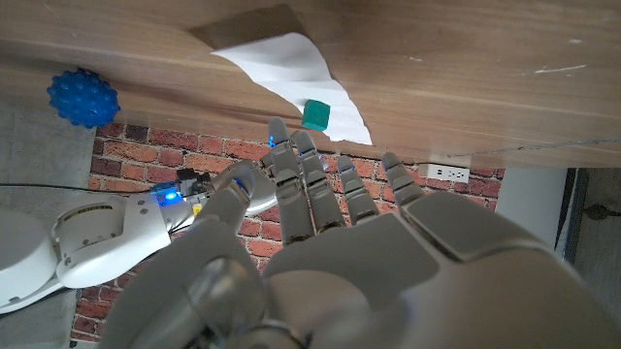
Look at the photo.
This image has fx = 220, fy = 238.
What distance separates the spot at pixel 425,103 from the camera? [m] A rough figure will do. Approximately 0.21 m.
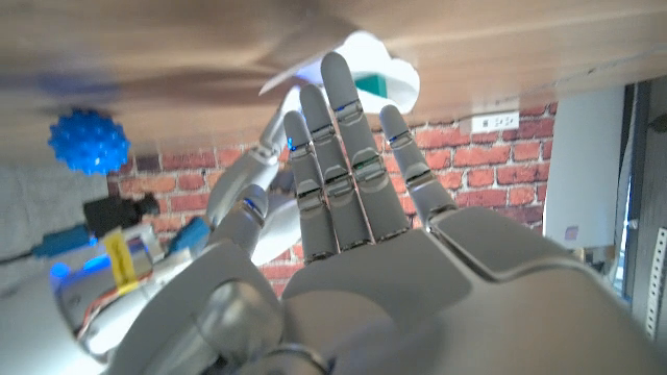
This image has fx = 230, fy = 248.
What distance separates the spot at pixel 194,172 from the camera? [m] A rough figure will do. Approximately 0.85 m.
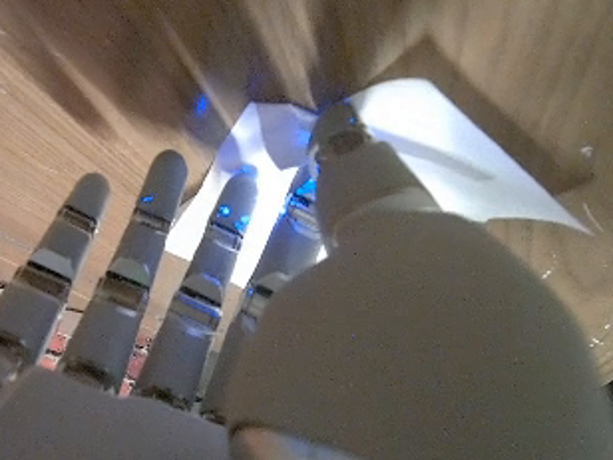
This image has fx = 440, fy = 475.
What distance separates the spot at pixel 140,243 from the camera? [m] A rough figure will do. Approximately 0.12 m.
